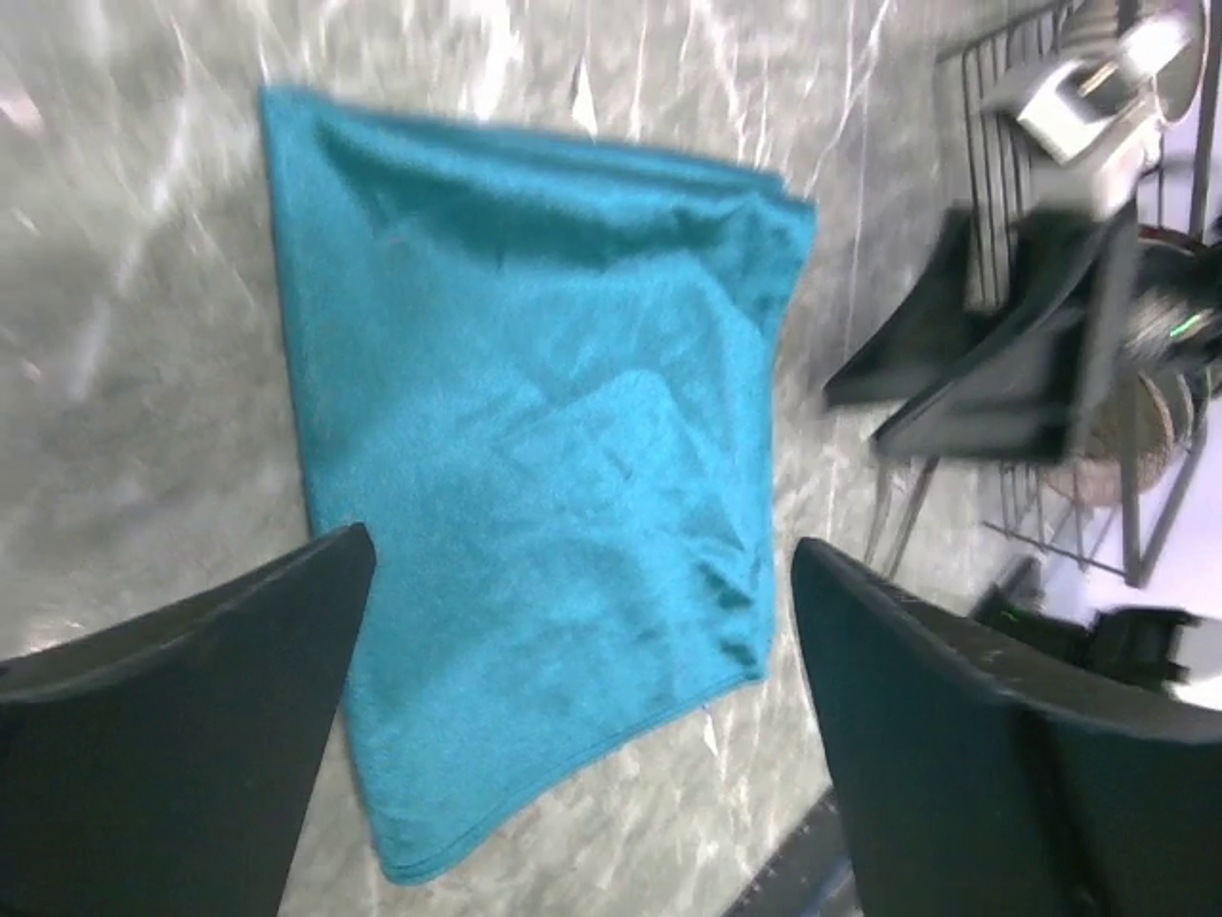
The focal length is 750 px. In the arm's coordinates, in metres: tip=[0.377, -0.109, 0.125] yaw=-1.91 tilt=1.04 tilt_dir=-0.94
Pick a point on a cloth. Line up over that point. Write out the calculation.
Cloth: pixel (531, 319)
Going straight down, the gripper lands at: (340, 494)
Gap right in the image: about 0.074 m
Gap up in the image: about 0.058 m
Image right, in the arm's axes = (cos(yaw), sin(yaw)) = (cos(-1.91), sin(-1.91)) = (-0.333, -0.943)
Image up, in the arm's axes = (-sin(yaw), cos(yaw)) = (0.943, -0.333)
Move = gap right * image right + gap up * image up = 0.074 * (-0.333, -0.943) + 0.058 * (0.943, -0.333) = (0.030, -0.089) m
Goal = tip + move = (0.377, -0.109) + (0.030, -0.089) = (0.407, -0.198) m
Distance to move = sqrt(0.030^2 + (-0.089)^2) = 0.094 m
Lined up before the move (within 0.02 m)? 0.094 >= 0.02, so no
